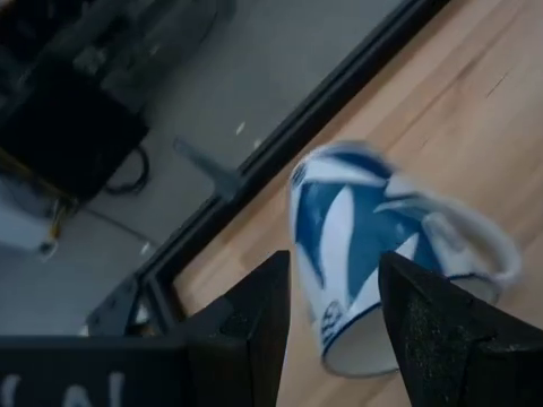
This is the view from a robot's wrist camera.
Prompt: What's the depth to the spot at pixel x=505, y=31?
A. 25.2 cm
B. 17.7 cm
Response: A.

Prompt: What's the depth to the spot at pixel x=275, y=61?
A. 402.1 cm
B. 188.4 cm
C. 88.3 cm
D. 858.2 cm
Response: B.

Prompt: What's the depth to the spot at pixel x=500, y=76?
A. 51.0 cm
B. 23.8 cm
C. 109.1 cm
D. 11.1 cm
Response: B.

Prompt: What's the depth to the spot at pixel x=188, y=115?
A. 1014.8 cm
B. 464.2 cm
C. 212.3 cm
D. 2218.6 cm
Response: C.

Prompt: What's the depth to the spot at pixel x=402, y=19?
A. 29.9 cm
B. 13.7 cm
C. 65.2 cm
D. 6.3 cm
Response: A.

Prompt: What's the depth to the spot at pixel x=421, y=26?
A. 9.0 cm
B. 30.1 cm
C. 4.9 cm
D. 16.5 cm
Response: B.

